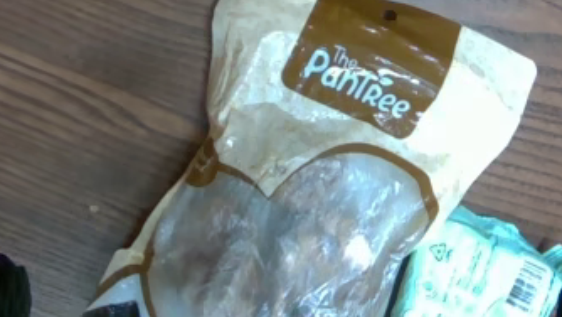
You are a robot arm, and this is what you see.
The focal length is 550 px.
Query: Would choosing the brown Pantree snack pouch at <364, 102> be an error if the request was for whichever of the brown Pantree snack pouch at <364, 102> and the teal packet at <480, 285> is further left in the image?
(A) yes
(B) no
Result: B
Query: Starting at the brown Pantree snack pouch at <364, 102> and applying the offset to the teal packet at <480, 285> twice, on which side of the teal packet at <480, 285> do you land, left or right?
(A) left
(B) right
Result: B
Query: Looking from the bottom of the picture upward, is the teal packet at <480, 285> seen earlier than the brown Pantree snack pouch at <364, 102>?
(A) no
(B) yes
Result: B
